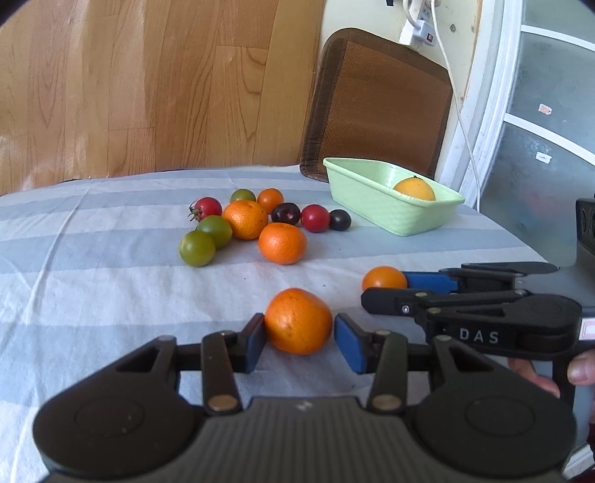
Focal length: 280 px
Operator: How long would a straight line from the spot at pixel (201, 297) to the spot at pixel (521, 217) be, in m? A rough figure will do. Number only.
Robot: 0.70
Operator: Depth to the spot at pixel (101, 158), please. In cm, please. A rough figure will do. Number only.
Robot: 36
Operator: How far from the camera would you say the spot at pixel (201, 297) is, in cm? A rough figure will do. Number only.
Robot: 18
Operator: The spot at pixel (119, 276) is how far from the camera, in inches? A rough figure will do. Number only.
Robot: 7
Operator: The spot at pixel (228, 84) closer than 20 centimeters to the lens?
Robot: nope
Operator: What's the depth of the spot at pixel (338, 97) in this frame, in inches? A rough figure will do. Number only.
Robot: 18
